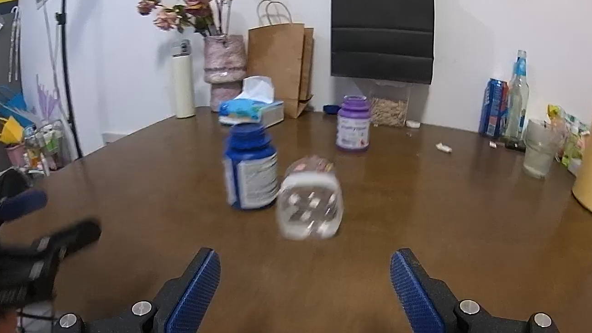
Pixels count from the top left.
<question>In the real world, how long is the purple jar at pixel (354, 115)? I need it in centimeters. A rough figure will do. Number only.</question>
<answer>10</answer>
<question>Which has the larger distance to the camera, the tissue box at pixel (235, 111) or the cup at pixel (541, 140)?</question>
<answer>tissue box</answer>
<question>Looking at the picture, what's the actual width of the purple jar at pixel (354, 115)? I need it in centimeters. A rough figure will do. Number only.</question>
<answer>6</answer>
